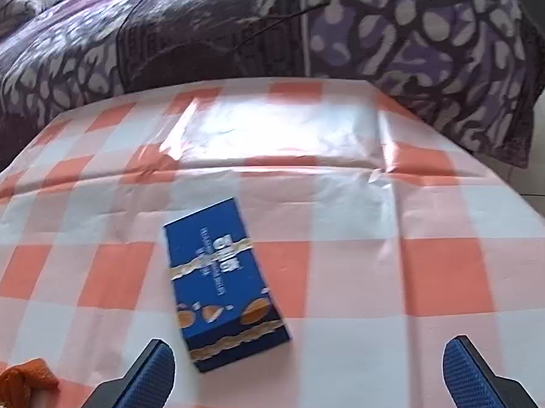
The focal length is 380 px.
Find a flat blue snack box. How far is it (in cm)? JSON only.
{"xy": [223, 284], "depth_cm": 21.0}
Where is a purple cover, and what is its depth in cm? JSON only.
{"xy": [256, 6], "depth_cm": 38.4}
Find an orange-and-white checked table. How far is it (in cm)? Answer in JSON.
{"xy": [348, 219], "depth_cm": 25.1}
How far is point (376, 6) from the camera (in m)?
0.37
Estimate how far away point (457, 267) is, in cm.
21.9
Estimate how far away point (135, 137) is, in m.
0.34
